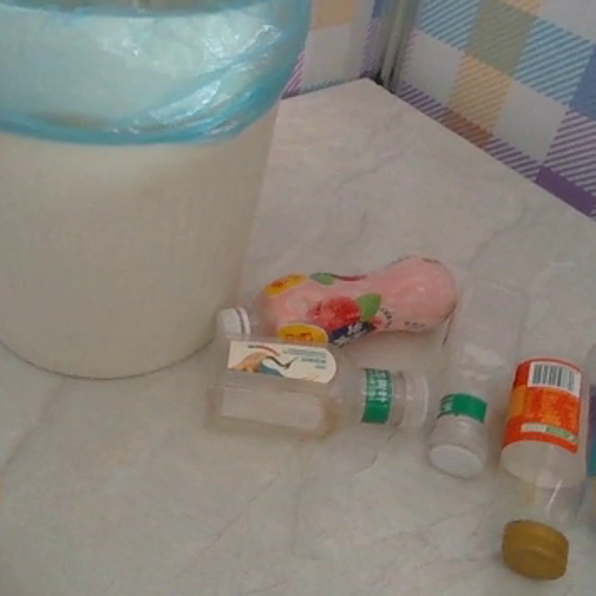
To approach the pink bottle at <365, 298> from the side facing the loose brown cap at <536, 548>, do I come in from the right or left, in the camera view?
right

With y measured downward from the top of the image, whose center has the higher y number, the pink bottle at <365, 298> or the loose brown cap at <536, 548>?
the loose brown cap

If the photo were rotated 180 degrees, would the pink bottle at <365, 298> be to the left or right of the loose brown cap at <536, 548>?
right

If this photo were flipped upside down, would the orange-labelled bottle at <541, 412> appear below the loose brown cap at <536, 548>?
yes

Pulling the orange-labelled bottle at <541, 412> toward the side edge of the photo it's closest to: left or right?
right

